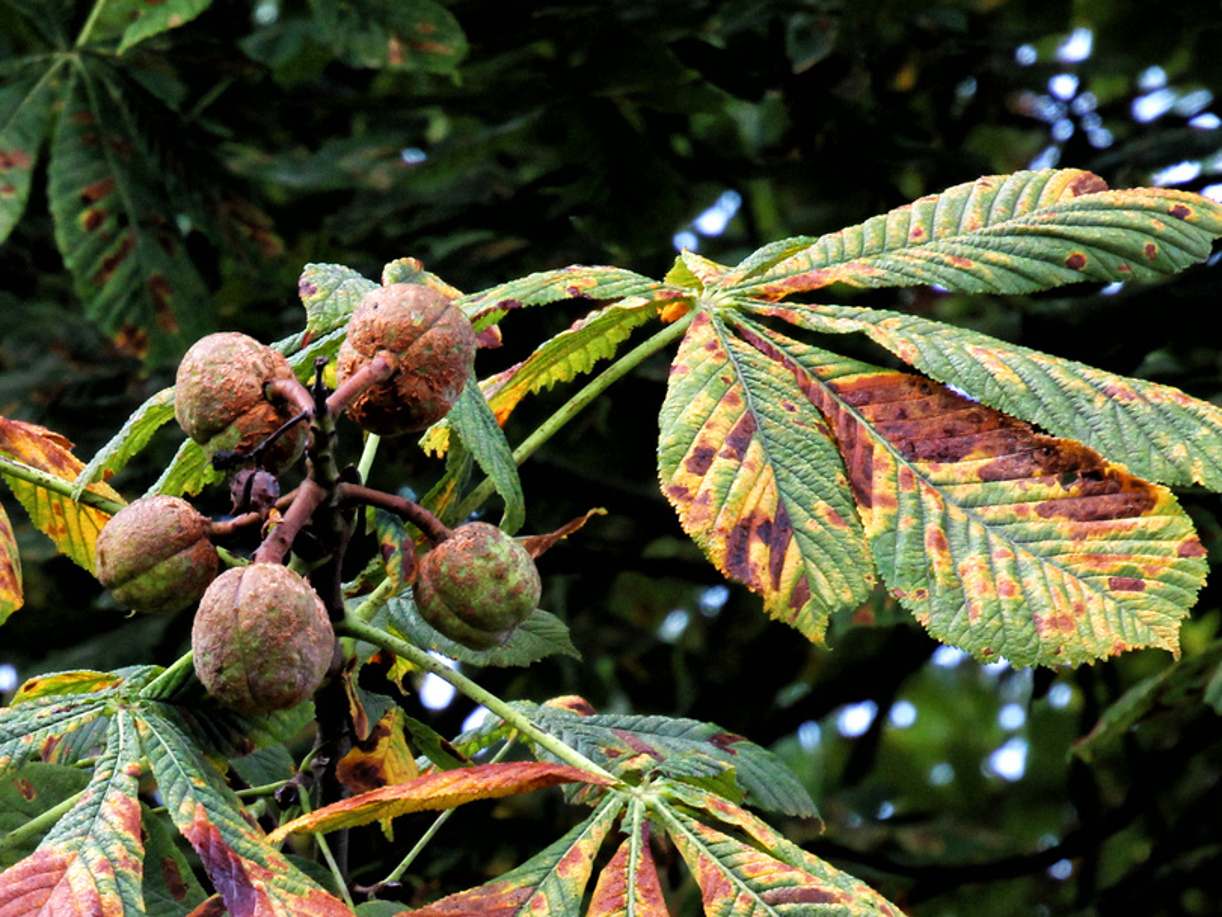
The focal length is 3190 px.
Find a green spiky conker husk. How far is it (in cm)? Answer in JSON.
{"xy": [261, 638], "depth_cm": 85.5}
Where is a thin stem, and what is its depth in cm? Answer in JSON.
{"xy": [477, 700], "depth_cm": 92.4}
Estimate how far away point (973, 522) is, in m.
0.91
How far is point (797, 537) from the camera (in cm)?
90.7
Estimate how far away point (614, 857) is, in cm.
90.3
